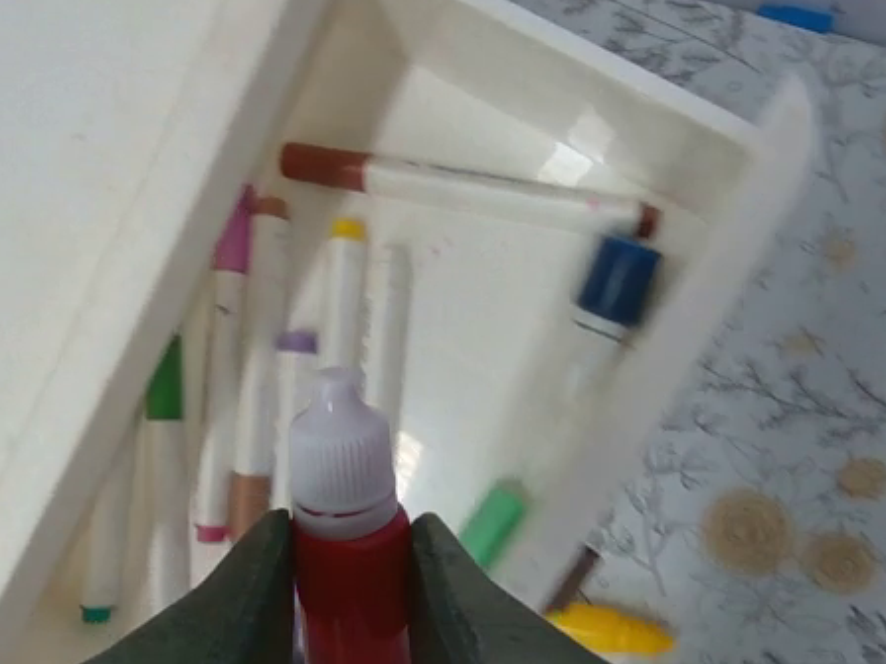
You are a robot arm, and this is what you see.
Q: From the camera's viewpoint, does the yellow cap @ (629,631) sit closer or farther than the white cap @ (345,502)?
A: farther
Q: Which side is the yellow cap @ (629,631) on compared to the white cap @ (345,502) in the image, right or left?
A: right
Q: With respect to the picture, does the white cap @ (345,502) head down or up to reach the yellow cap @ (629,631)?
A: down
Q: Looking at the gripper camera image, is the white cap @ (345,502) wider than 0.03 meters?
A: no
